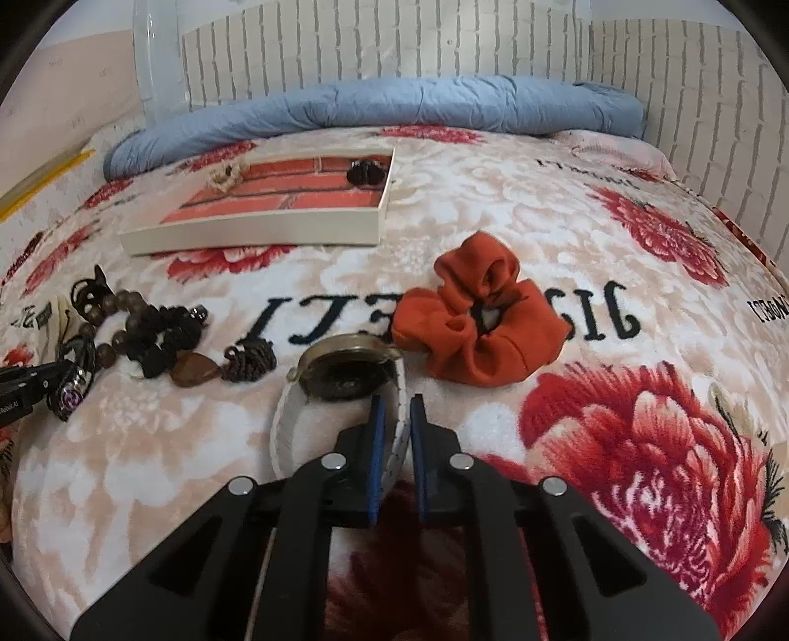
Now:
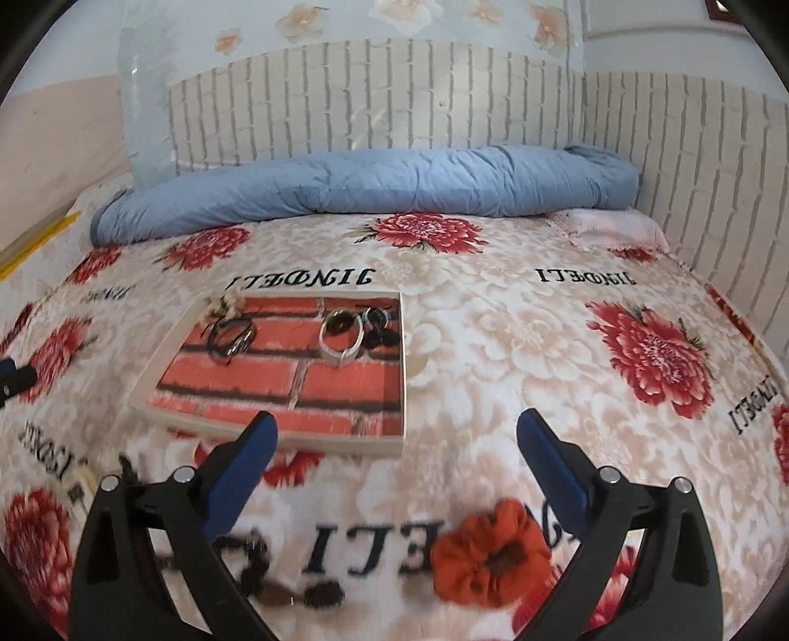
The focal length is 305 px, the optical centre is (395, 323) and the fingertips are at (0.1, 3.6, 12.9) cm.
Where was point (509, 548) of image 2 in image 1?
[502, 295]
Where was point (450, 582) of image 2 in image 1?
[417, 320]
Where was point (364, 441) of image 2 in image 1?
[336, 213]
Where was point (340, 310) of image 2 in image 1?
[336, 168]
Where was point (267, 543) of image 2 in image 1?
[209, 317]
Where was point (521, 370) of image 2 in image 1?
[513, 201]
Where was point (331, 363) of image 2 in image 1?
[319, 193]
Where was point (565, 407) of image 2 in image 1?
[562, 229]
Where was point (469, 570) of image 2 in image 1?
[446, 311]
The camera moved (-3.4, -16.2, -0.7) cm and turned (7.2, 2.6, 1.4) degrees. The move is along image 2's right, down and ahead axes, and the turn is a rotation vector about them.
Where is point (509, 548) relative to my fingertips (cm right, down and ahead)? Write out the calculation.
Same point in image 1: (502, 295)
Lens distortion: too large to triangulate
Estimated depth: about 16.9 cm
Right of the camera: about 8.5 cm
Down from the camera: about 16.7 cm
Offset = (right, down, depth) - fingertips = (8.5, 16.7, 16.9) - (0.1, 3.6, 12.9) = (8.4, 13.1, 4.0) cm
Is that point where the fingertips would close? no
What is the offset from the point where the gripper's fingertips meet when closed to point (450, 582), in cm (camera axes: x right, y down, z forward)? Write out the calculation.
Same point in image 1: (417, 320)
Lens distortion: too large to triangulate
Estimated depth: about 15.0 cm
Right of the camera: about 3.8 cm
Down from the camera: about 17.8 cm
Offset = (right, down, depth) - fingertips = (3.8, 17.8, 15.0) - (0.1, 3.6, 12.9) = (3.7, 14.2, 2.1) cm
Is that point where the fingertips would close? no
